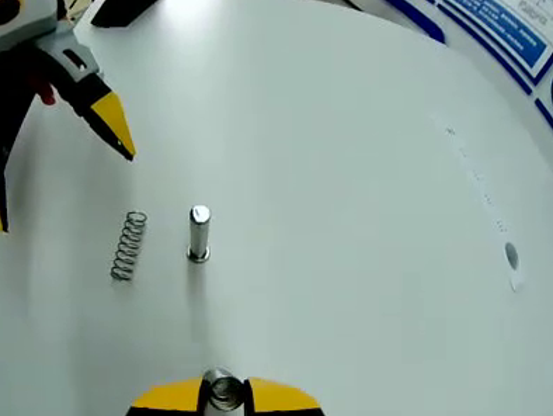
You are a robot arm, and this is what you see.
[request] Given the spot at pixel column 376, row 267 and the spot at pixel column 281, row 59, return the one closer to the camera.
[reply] spot at pixel column 376, row 267
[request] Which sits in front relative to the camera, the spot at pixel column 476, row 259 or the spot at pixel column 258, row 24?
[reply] spot at pixel column 476, row 259
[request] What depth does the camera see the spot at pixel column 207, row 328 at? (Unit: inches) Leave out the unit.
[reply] 7.1
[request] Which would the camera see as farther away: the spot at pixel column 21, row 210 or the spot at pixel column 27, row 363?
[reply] spot at pixel column 21, row 210
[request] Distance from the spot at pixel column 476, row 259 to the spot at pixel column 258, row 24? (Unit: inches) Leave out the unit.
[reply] 18.7
